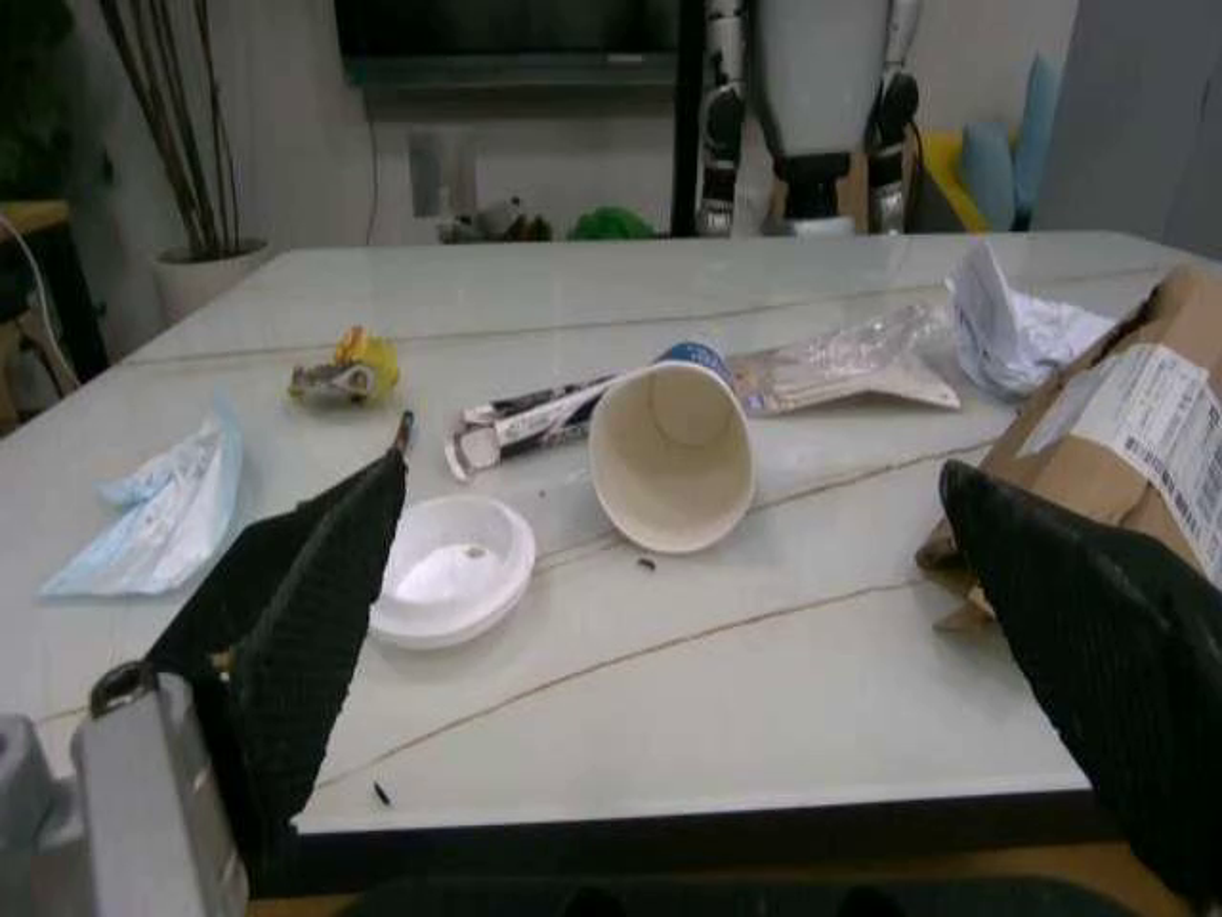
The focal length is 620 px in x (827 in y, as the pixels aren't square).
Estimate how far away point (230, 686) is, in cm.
6.6
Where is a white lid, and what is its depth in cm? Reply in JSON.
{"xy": [461, 564], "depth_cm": 33.8}
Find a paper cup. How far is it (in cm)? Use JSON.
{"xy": [673, 469], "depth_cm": 35.3}
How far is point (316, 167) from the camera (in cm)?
238.5
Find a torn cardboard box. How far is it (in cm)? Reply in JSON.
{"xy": [1117, 440], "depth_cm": 29.5}
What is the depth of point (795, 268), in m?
0.811
